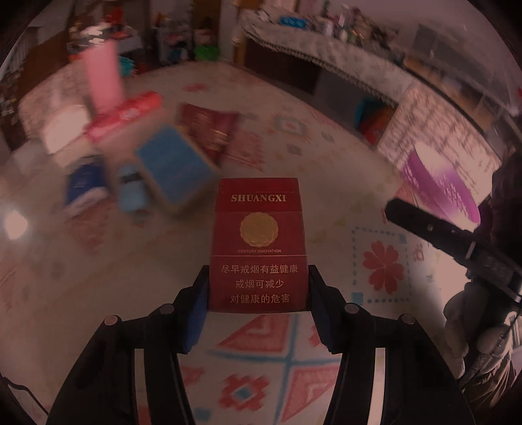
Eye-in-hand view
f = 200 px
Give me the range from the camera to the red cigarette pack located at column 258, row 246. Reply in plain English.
It's 0.116m away.
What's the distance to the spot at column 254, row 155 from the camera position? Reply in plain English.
Around 0.223m.
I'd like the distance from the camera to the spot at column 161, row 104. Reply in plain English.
Its depth is about 0.279m.
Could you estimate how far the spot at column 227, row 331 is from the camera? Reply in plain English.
It's about 0.124m away.
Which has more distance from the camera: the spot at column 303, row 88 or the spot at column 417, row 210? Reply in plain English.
I think the spot at column 303, row 88.
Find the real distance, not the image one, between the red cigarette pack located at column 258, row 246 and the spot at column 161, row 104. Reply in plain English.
About 0.320m, straight-line.
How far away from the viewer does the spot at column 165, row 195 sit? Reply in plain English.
Roughly 0.152m from the viewpoint.
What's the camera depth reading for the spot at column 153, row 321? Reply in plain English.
Maybe 0.066m.
